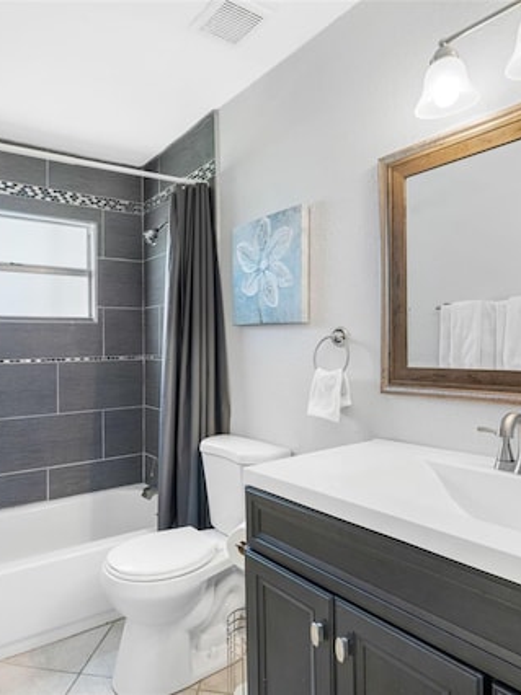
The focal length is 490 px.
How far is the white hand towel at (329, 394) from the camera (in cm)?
168.8
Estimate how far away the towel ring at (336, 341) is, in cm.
172.6
